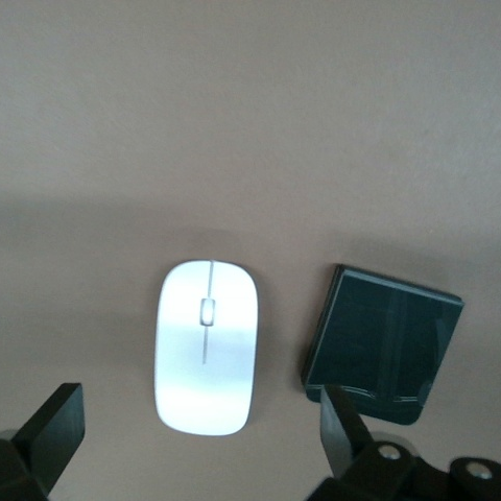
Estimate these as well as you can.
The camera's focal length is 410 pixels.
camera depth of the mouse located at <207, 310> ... 224 millimeters.
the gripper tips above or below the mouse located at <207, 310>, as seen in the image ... Below.
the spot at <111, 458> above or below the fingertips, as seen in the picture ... Below.
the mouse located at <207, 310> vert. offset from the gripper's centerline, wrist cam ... 26 millimeters up.
